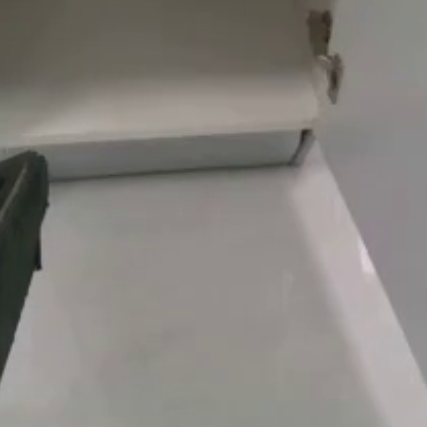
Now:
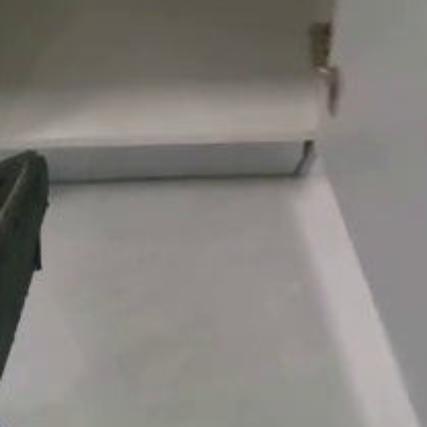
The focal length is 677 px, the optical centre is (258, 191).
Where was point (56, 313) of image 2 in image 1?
[61, 310]
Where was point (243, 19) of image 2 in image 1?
[235, 11]
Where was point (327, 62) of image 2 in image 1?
[327, 50]
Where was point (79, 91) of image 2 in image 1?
[75, 87]
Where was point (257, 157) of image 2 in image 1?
[254, 148]
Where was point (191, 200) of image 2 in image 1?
[191, 193]
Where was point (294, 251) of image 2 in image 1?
[296, 240]
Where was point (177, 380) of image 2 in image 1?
[188, 372]
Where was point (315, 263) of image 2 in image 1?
[317, 251]
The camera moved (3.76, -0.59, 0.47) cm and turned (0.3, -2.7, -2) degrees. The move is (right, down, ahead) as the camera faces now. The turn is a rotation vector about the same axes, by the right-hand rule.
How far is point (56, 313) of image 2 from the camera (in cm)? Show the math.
Match in image 1: (61, 310)
Lens distortion: small
With the camera's turn undone = (61, 310) rotated by (-0.3, 2.7, 2) degrees = (91, 306)
Disparity in x = 91 - 56 = 35 px
Pixels from centre = 91 - 258 = -167 px
Depth = (focal length * move right - pixels from centre * move ahead) / disparity = (677 * 3.76 - (-167) * 0.47) / 35 = (2545.52 - (-78.49)) / 35 = 2624.01 / 35 = 75.0 cm
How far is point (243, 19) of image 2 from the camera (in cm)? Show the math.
Match in image 1: (235, 11)
Lens distortion: small
With the camera's turn undone = (235, 11) rotated by (-0.3, 2.7, 2) degrees = (273, 15)
Disparity in x = 273 - 243 = 30 px
Pixels from centre = 273 - 258 = 15 px
Depth = (focal length * move right - pixels from centre * move ahead) / disparity = (677 * 3.76 - 15 * 0.47) / 30 = (2545.52 - 7.05) / 30 = 2538.47 / 30 = 84.6 cm
